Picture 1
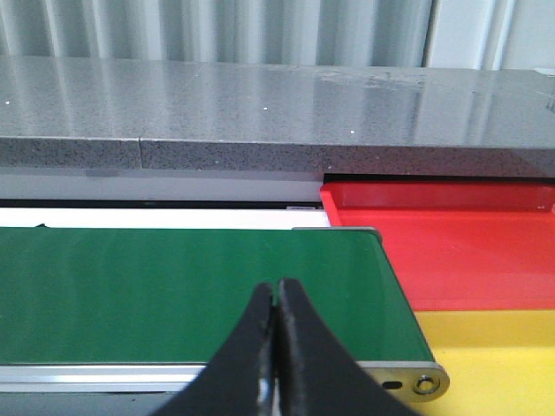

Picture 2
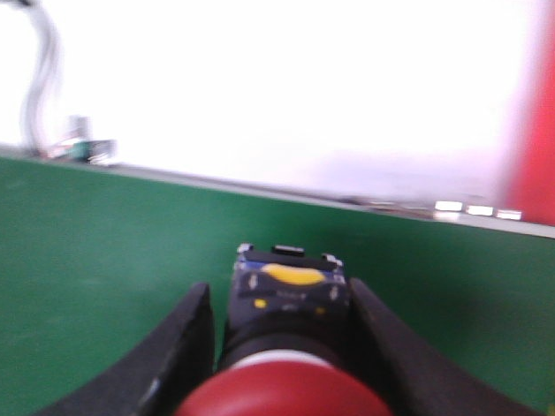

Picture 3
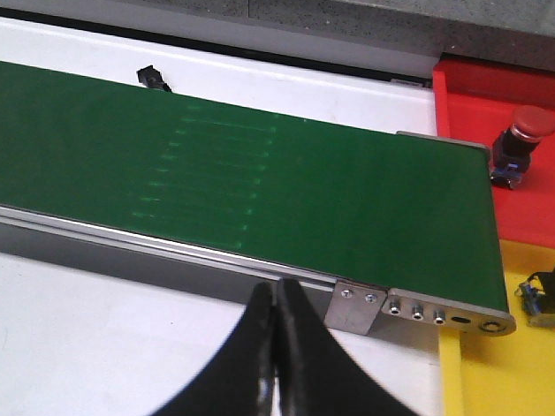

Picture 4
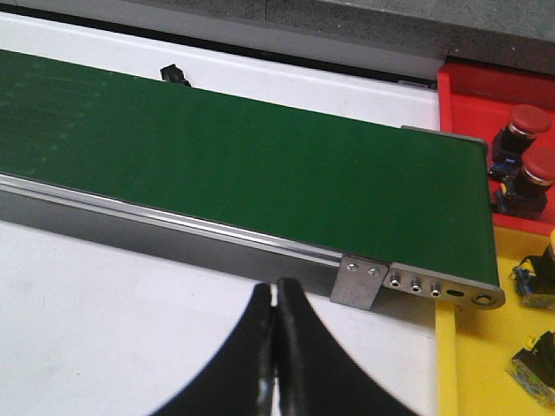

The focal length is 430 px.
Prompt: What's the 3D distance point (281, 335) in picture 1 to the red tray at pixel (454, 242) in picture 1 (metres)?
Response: Around 0.449 metres.

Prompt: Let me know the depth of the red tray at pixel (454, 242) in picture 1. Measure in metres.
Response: Around 0.493 metres.

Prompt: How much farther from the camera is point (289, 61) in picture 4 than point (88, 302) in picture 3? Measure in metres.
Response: 0.244 metres.

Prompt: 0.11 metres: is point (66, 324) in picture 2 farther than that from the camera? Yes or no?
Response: Yes.

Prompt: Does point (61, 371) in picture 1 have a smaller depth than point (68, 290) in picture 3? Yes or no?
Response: Yes.

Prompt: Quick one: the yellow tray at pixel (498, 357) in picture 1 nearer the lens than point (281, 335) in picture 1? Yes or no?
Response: No.

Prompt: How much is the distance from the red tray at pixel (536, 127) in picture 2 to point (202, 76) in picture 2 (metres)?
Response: Around 0.203 metres.

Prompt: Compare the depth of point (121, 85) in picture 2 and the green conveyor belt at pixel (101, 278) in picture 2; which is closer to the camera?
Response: The green conveyor belt at pixel (101, 278) in picture 2.

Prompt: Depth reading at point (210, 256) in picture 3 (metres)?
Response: Around 0.291 metres.

